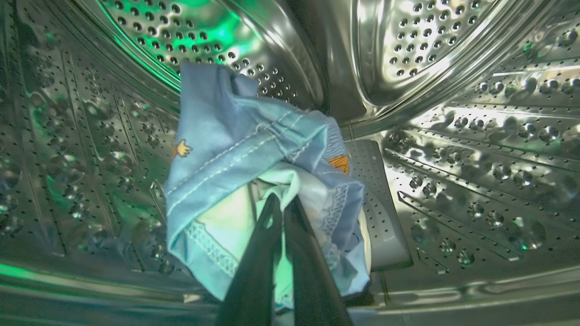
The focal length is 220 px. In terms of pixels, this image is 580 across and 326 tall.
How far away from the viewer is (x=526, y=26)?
19.1 centimetres

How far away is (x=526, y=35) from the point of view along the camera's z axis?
0.629 feet

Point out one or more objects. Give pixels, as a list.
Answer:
- clothes [235,135]
